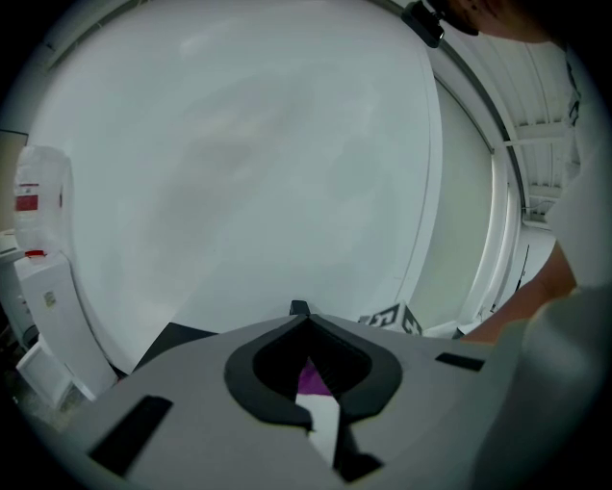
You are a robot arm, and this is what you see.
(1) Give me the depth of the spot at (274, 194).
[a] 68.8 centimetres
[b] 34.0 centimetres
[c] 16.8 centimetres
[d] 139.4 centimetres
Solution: b
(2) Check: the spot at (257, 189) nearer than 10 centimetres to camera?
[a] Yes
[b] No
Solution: b
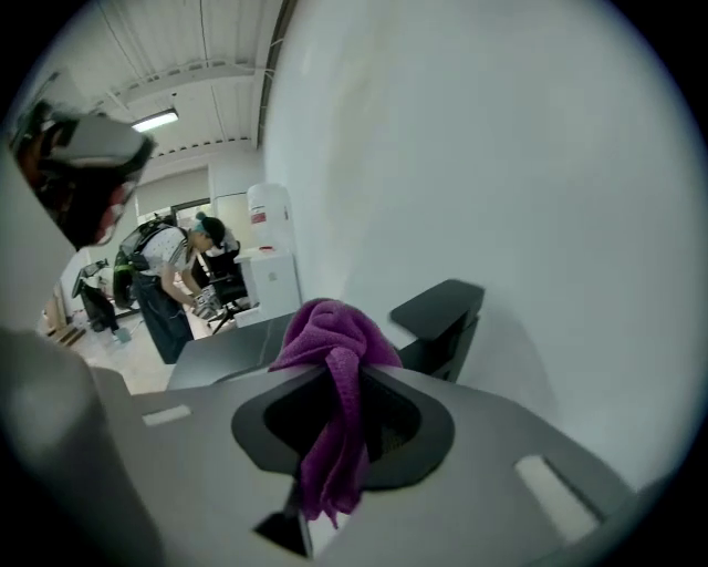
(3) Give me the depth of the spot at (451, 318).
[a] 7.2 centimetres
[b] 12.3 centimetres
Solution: b
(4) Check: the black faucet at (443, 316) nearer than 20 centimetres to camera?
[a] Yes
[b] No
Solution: a
